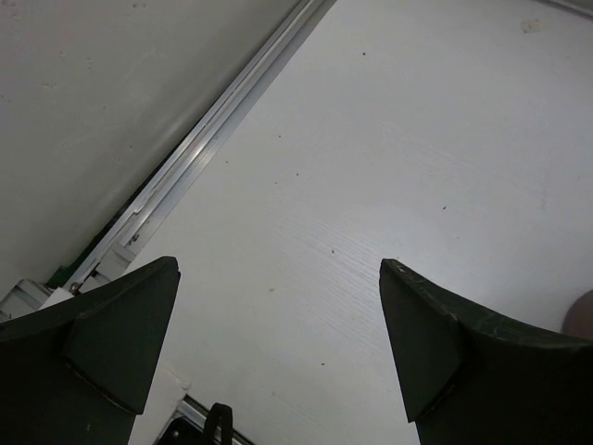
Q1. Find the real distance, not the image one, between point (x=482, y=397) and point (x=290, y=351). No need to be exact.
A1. Approx. 32 centimeters

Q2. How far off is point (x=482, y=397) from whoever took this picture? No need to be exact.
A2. Approx. 7 centimeters

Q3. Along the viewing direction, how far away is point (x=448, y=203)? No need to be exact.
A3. Approx. 43 centimeters

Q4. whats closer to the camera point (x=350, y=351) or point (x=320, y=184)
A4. Point (x=350, y=351)

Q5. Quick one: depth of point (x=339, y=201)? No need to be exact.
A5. Approx. 43 centimeters

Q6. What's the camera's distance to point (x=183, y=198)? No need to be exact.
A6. Approx. 44 centimeters

